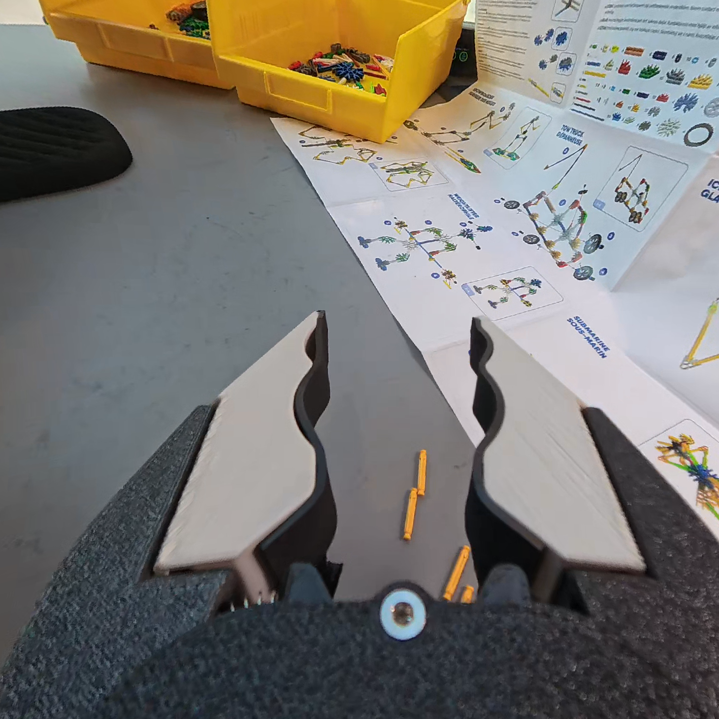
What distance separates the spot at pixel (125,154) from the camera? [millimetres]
387 mm

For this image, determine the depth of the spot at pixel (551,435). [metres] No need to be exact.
0.08 m

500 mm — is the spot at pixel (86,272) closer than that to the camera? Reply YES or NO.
YES

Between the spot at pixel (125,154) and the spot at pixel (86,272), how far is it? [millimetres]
151 mm

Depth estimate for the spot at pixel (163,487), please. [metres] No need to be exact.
0.08 m

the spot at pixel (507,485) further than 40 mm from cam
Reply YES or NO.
YES

